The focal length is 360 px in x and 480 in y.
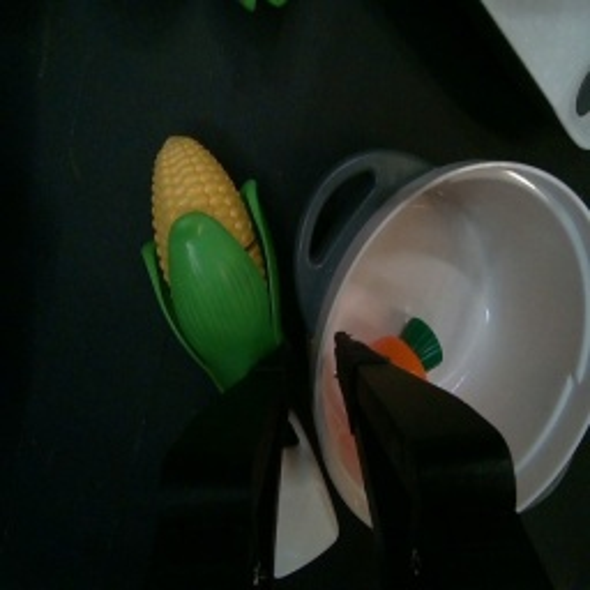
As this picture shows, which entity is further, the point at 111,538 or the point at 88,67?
the point at 111,538

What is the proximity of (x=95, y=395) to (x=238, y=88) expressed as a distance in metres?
0.127

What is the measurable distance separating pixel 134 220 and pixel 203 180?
41 millimetres

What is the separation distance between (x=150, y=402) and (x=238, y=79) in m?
0.121

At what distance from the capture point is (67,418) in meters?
0.175

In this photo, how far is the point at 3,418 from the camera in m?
0.171

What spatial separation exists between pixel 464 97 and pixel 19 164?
0.189 m

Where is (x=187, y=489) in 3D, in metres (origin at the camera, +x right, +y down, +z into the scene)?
(-0.021, 0.028, 0.070)

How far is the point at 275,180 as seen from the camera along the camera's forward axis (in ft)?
0.522

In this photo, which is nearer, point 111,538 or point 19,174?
point 19,174

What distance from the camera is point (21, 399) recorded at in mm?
170

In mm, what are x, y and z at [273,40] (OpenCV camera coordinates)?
(-9, -78, 145)

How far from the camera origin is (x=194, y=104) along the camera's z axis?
147mm

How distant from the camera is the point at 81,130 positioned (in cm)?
14.4

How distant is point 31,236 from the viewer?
0.498 feet

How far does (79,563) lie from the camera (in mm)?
198

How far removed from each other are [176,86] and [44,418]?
0.134 meters

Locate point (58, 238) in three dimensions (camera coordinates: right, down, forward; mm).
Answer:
(-102, -19, 154)

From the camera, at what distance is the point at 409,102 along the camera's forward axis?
15.8cm

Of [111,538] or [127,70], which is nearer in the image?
[127,70]

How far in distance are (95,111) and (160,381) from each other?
3.70 inches
